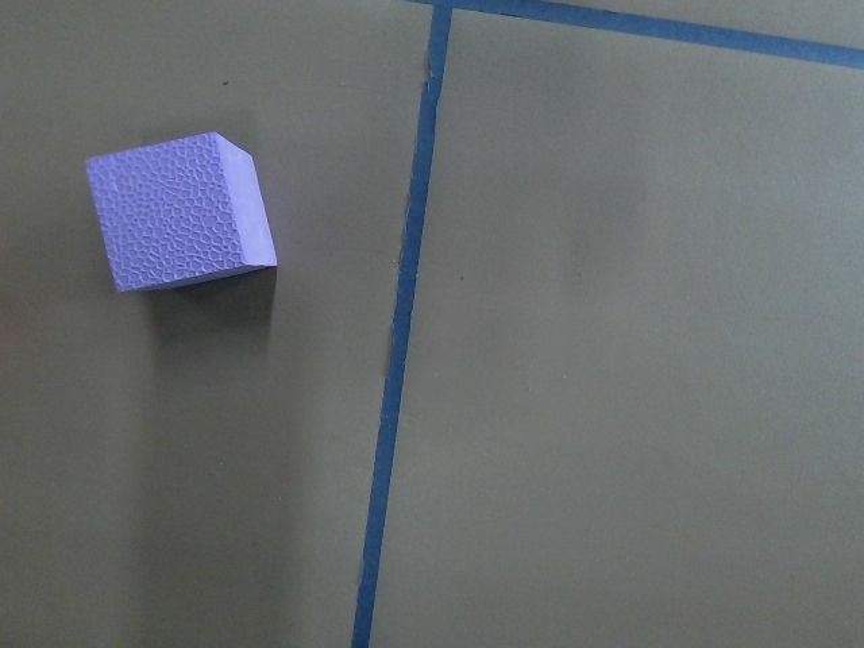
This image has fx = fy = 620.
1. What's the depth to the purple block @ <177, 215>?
0.278 meters or so.
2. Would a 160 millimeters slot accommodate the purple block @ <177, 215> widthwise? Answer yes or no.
yes
